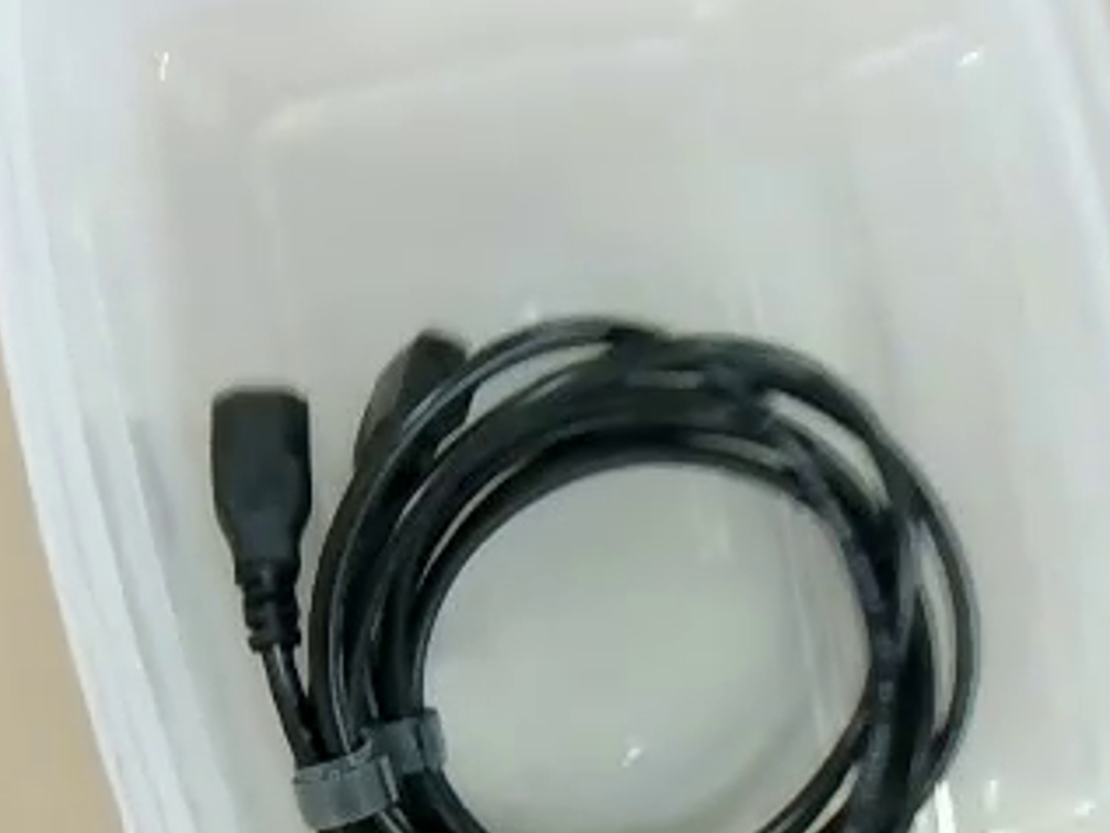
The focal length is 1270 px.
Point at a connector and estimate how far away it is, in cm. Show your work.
Location: (264, 453)
Edges: (218, 519), (306, 519)
Size in pixels = 306 − 218 = 88 px
Actual size ≈ 1.9 cm
Distance = focal length × actual size / size in pixels = 1270 × 1.9 / 88 = 27.4 cm
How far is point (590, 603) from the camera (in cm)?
31.8
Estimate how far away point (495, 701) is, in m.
0.315
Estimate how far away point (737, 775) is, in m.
0.329
